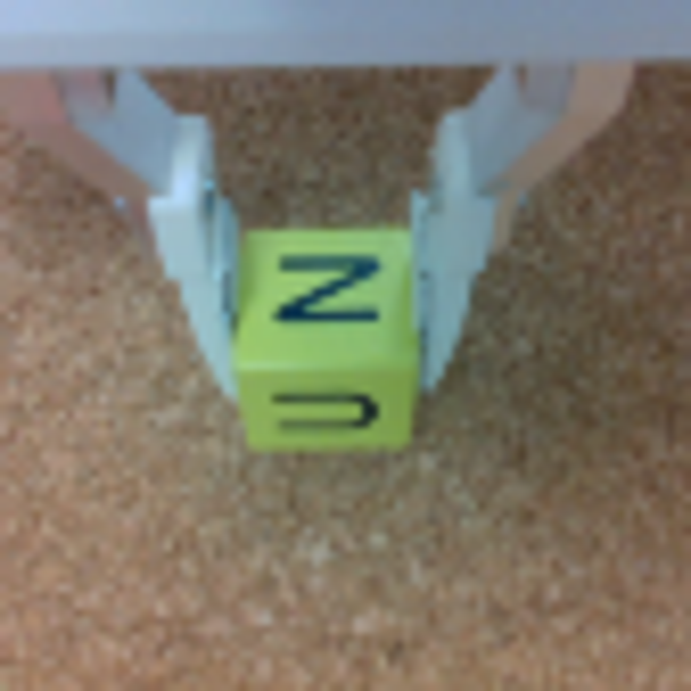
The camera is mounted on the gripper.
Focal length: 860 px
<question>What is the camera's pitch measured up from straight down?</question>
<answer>Approx. 24°.</answer>
